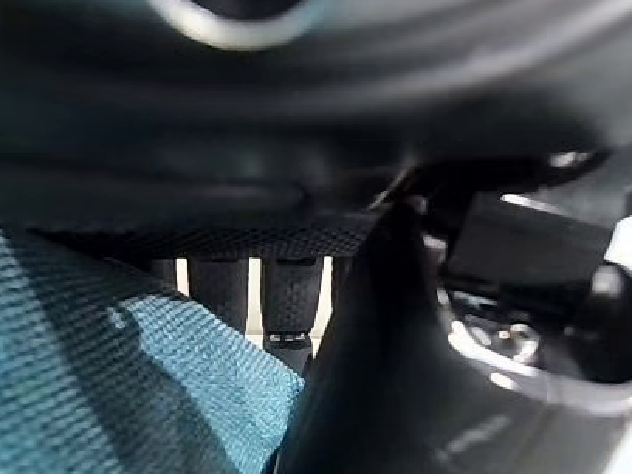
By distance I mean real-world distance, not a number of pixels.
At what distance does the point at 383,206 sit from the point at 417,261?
1.5 cm

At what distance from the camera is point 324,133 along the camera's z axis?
0.185ft

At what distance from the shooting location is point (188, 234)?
79mm

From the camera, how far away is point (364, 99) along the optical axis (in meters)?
0.055

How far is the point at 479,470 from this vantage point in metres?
0.058

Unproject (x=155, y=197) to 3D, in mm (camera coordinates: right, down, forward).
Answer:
(-21, -5, 61)

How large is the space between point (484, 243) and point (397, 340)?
0.059 feet

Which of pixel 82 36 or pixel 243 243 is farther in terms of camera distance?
pixel 243 243

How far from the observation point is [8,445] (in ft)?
0.180

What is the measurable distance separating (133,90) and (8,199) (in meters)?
0.024

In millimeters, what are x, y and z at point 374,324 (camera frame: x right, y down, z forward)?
(8, 12, 66)

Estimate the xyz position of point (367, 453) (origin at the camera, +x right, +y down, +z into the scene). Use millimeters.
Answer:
(7, 31, 64)

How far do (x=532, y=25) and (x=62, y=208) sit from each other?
58 mm

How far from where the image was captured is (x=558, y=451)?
57 mm

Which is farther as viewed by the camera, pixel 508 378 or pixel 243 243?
pixel 243 243

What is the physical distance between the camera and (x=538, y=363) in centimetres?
6.5

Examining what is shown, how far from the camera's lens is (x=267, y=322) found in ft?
0.458

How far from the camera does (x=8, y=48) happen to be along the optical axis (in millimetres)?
48

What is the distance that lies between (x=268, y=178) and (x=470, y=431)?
4.0cm

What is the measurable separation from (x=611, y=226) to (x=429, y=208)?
23 mm
